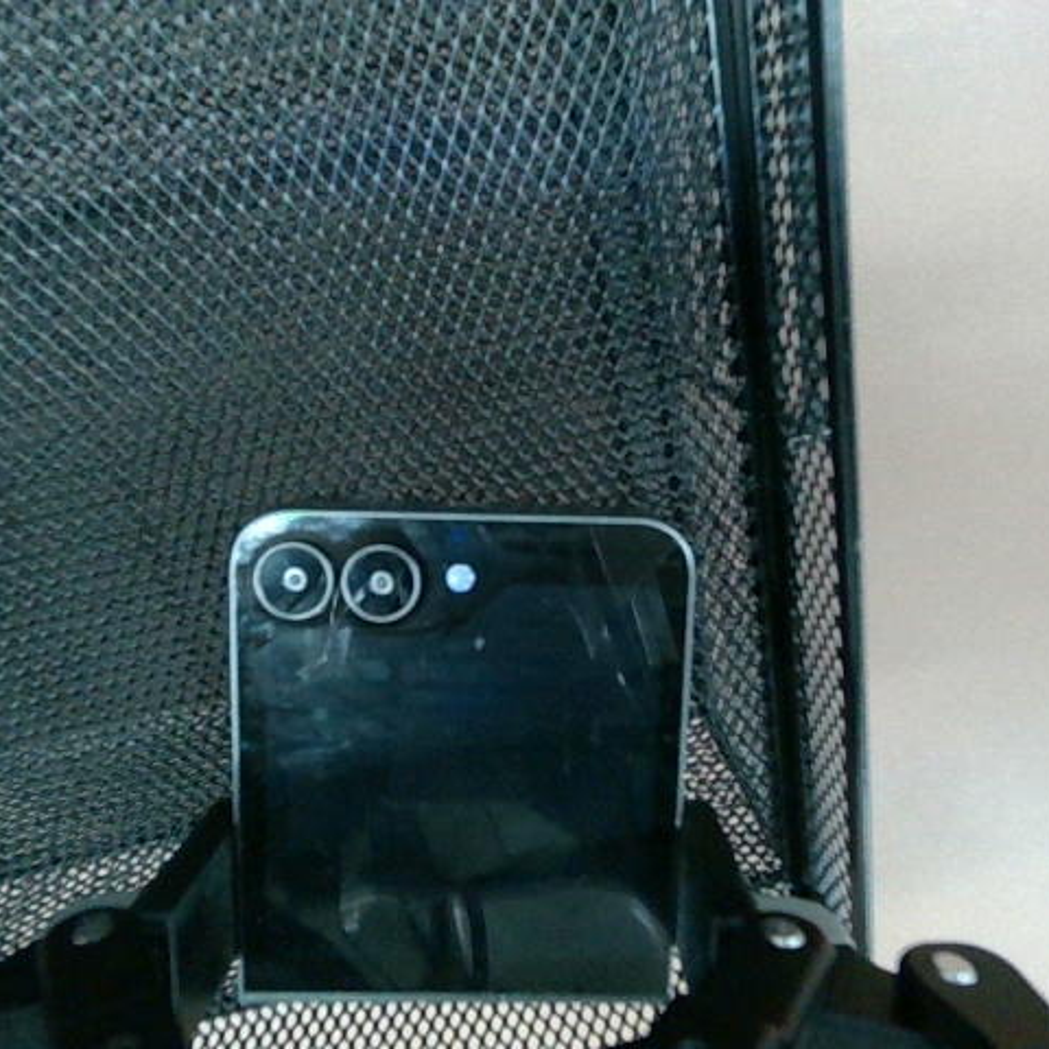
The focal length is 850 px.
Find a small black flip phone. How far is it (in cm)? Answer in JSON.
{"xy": [462, 755], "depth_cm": 13.4}
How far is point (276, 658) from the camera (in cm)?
12.9
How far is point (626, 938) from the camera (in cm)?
13.7
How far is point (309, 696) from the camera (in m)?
0.13
